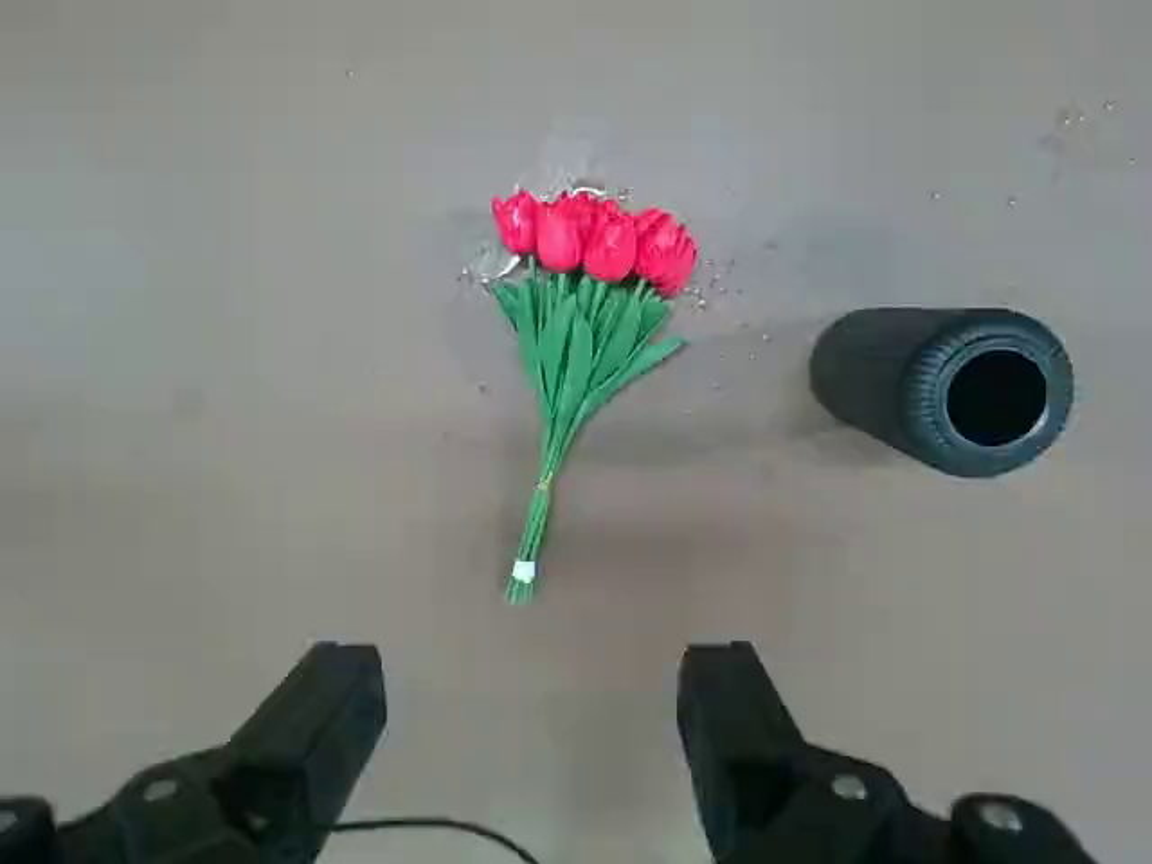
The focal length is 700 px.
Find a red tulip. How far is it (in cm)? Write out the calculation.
Position in the image: (513, 215)
Edges: (511, 197), (527, 252)
Size in pixels = sqrt((527 - 511)**2 + (252 - 197)**2) = 57 px
Real size ~ 4.2 cm
Depth = focal length * real size / size in pixels = 700 * 4.2 / 57 = 51.6 cm
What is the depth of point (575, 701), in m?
0.626
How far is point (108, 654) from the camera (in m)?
0.639
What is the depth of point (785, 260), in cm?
55.1
